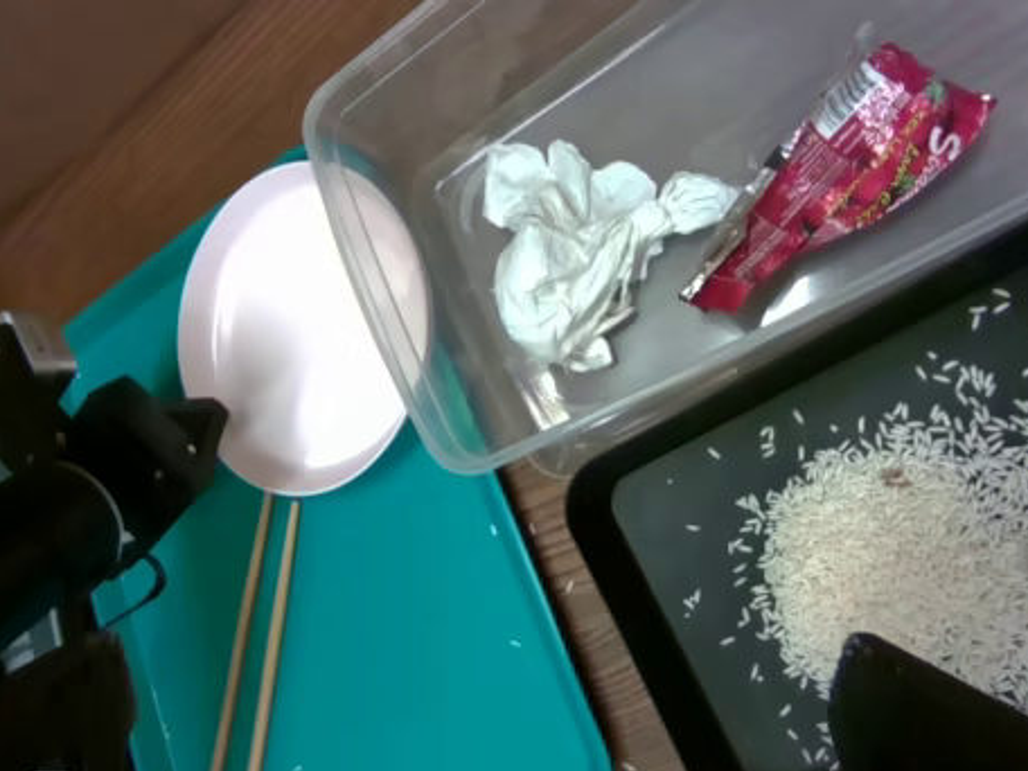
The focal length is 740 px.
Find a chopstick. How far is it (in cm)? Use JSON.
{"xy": [267, 506], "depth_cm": 44.0}
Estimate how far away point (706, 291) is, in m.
0.30
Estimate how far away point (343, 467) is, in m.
0.41
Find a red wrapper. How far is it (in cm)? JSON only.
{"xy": [898, 120], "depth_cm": 29.8}
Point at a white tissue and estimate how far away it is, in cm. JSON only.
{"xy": [587, 217], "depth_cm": 34.9}
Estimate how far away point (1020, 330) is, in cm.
28.8
